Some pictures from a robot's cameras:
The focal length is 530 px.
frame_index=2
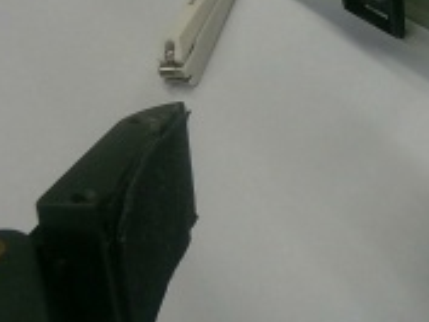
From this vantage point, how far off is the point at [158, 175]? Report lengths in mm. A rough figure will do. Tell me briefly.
Roughly 88 mm.
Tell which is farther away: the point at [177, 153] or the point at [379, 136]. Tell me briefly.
Farther: the point at [379, 136]
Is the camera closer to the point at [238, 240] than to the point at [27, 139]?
Yes
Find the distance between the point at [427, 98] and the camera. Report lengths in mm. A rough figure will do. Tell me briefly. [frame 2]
Somewhere near 155 mm.
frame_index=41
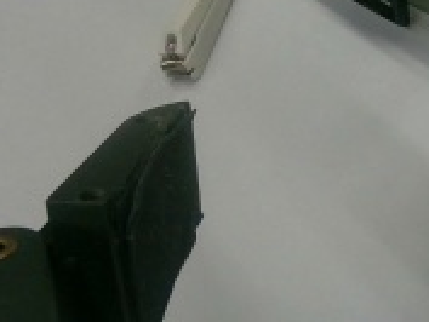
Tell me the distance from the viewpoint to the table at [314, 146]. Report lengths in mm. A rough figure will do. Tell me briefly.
162 mm from the camera.
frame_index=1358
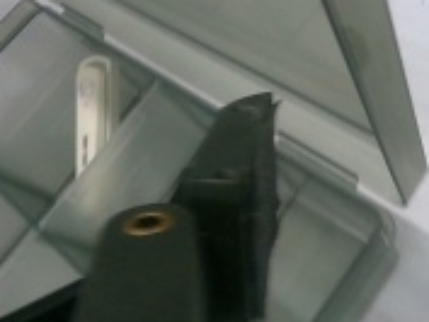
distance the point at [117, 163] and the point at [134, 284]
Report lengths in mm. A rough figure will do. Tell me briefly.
roughly 134 mm
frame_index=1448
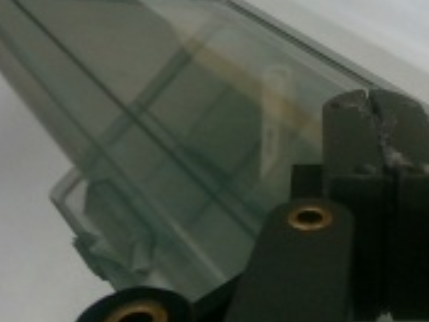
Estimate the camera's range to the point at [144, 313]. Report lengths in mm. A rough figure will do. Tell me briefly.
Estimated at 65 mm.
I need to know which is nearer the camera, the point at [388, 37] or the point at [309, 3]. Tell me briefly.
Should be the point at [388, 37].
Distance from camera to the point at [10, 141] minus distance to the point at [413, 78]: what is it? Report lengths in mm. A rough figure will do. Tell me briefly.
by 154 mm
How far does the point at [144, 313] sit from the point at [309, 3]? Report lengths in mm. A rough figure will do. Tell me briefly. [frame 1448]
Roughly 282 mm.
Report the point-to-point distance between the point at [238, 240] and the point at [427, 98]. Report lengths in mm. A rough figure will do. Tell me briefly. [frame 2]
roughly 73 mm
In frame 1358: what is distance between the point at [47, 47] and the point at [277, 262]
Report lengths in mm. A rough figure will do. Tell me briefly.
Just about 150 mm.
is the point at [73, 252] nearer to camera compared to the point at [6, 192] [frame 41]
Yes
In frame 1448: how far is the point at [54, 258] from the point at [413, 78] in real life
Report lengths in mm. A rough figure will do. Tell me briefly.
~227 mm
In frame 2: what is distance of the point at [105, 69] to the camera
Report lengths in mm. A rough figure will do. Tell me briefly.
232 mm or so.
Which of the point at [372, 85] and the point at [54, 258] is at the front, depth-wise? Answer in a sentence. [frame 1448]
The point at [372, 85] is nearer the lens.
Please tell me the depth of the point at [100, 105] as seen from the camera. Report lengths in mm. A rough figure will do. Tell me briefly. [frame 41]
Looks like 219 mm.
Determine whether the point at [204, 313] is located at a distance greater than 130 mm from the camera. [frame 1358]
No
